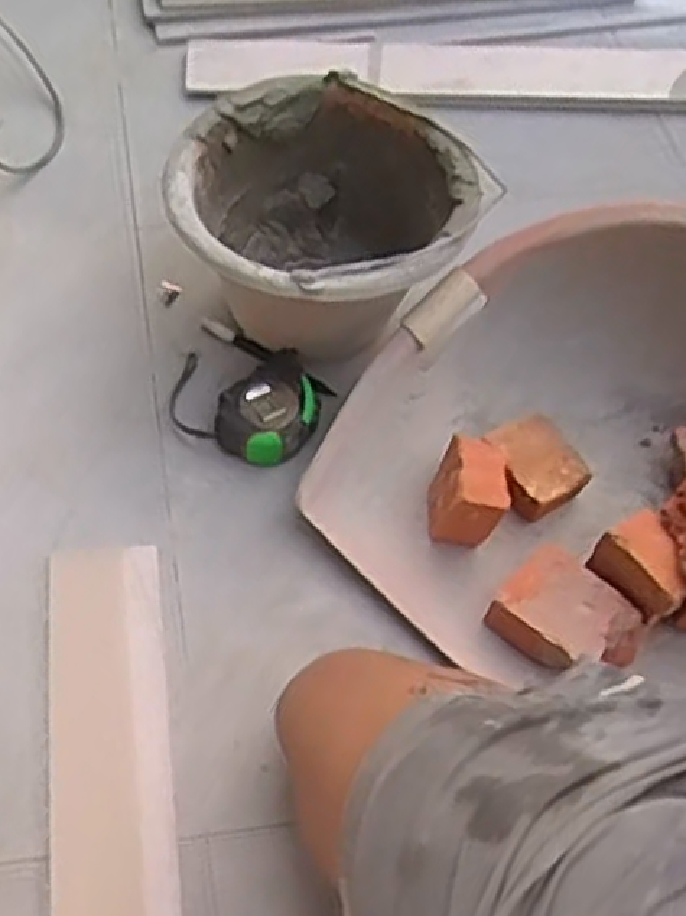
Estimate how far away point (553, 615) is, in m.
0.761
